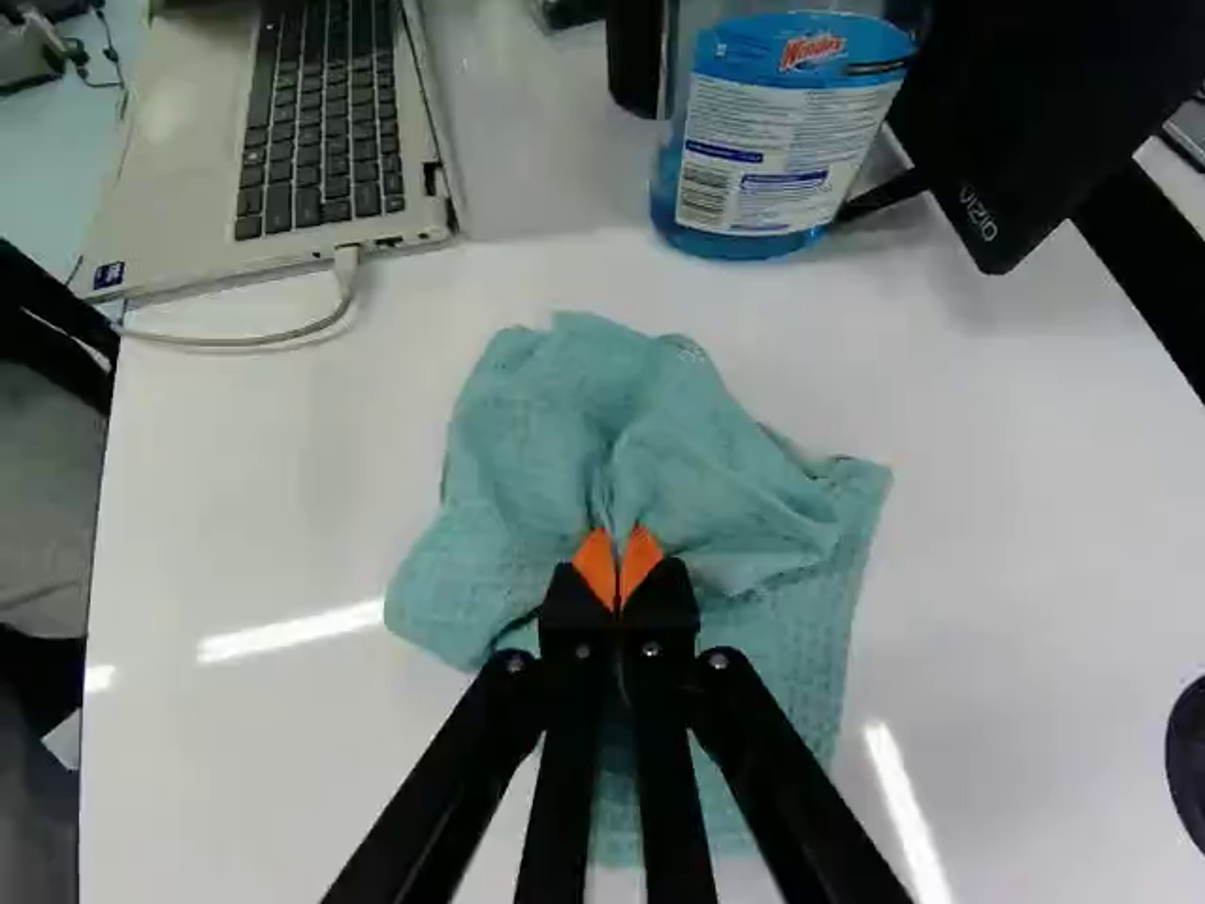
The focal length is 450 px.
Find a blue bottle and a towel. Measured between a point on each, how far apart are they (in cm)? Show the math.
Blue bottle: at (780, 95), depth ≈ 18.8 cm
Towel: at (592, 422), depth ≈ 19.0 cm
Gap in the image plane ≈ 16.0 cm
Depth gap = 19.0 − 18.8 = 0.2 cm
Total distance = √(gap in the image plane² + depth gap²) = √(16.0² + 0.2²) = 16.0 cm
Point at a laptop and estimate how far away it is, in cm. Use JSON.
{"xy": [277, 142], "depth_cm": 28.7}
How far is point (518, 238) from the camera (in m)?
0.28
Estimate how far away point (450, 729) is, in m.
0.11
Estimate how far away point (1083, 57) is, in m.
0.16
